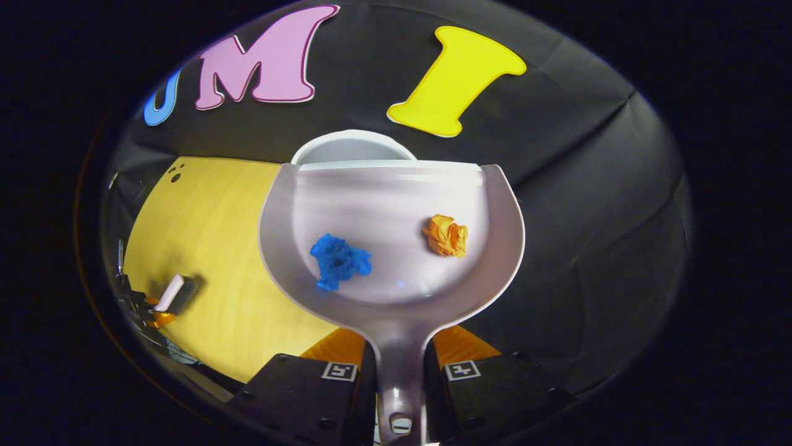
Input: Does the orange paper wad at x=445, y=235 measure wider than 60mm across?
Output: no
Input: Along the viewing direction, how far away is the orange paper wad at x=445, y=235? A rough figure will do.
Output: 163mm or so.
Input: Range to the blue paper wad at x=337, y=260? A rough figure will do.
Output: That's 159mm.
